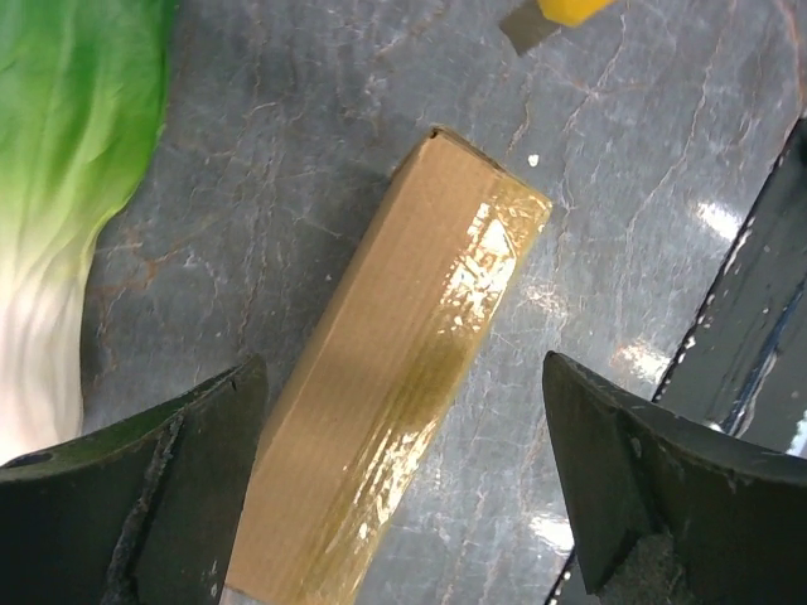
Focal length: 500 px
**Question:** In standard image coordinates, is the x value of the bok choy less than half the image width?
[A] no [B] yes
**Answer:** [B]

**Question:** Without any mirroring error, which side of the gripper does the bok choy show up on in the camera image, right or left?
[A] left [B] right
**Answer:** [A]

